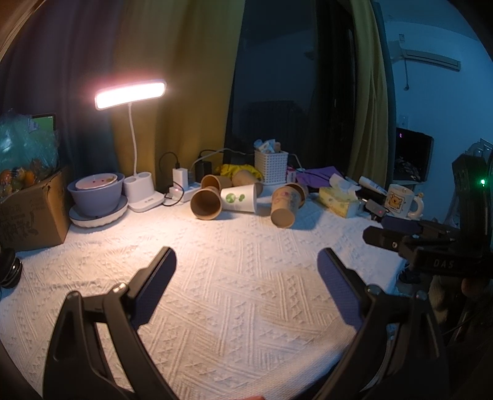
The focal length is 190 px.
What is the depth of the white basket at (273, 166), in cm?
68.6
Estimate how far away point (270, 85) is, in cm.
83.4
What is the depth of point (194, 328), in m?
0.178
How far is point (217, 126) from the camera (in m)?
0.565
